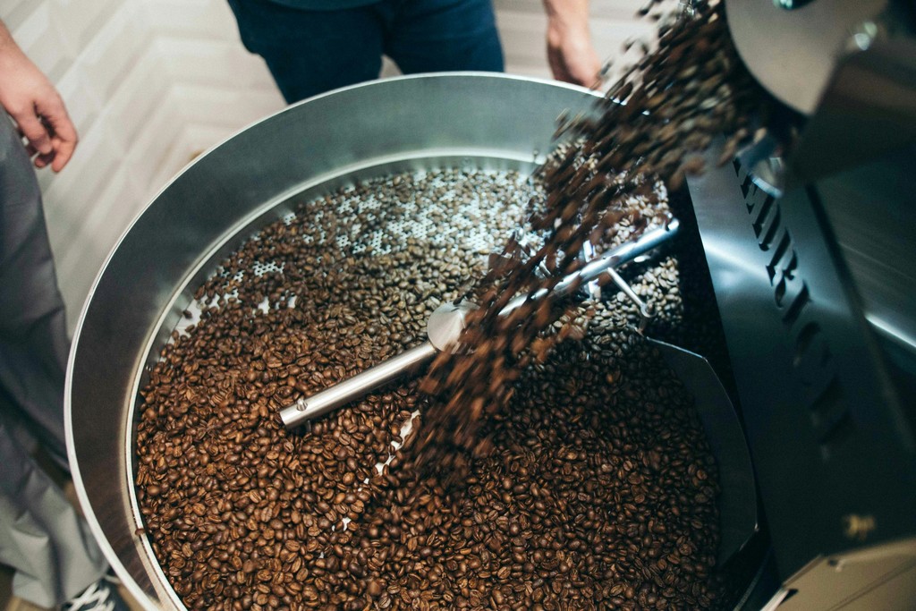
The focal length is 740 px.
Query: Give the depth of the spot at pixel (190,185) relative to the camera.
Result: 73.8 centimeters
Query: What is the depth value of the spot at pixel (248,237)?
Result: 83.0 centimeters
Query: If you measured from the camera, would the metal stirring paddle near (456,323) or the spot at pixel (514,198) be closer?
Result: The metal stirring paddle near (456,323)
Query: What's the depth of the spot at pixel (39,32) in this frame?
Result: 92.1 centimeters
